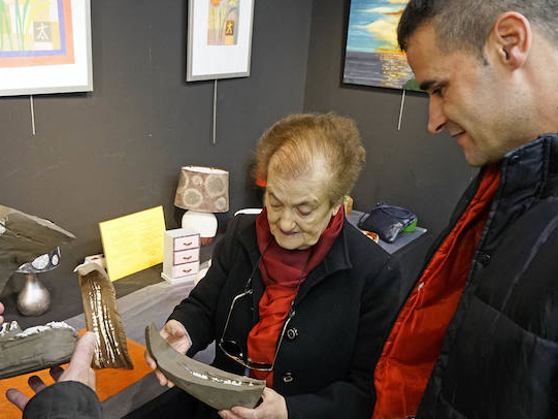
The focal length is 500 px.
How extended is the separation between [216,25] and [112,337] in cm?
180

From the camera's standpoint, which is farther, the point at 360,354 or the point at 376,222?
the point at 376,222

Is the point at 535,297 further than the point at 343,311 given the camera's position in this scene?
No

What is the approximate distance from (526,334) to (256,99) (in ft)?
8.28

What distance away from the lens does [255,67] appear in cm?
307

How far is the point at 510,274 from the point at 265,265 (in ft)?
2.07

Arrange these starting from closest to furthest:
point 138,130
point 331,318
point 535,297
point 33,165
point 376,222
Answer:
point 535,297 → point 331,318 → point 33,165 → point 138,130 → point 376,222

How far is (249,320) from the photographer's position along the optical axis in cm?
136

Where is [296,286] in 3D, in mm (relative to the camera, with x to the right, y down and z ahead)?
(42, 201, 1327)

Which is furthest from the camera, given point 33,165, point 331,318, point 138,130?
point 138,130

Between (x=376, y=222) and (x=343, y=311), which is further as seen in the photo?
(x=376, y=222)

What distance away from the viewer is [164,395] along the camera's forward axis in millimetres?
1399

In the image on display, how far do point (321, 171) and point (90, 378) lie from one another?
732 millimetres

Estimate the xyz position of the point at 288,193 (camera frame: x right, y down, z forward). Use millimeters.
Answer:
(20, -41, 1287)

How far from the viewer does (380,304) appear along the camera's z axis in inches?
52.0

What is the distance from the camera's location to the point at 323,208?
4.28ft

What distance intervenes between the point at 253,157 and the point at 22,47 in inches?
67.4

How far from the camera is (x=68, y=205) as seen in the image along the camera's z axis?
6.88ft

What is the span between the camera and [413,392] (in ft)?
4.10

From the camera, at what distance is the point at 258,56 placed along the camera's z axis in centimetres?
308

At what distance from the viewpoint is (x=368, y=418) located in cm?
130

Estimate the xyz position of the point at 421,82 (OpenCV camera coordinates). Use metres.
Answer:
(0.29, -0.26, 1.08)

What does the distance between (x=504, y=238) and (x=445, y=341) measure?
0.72ft
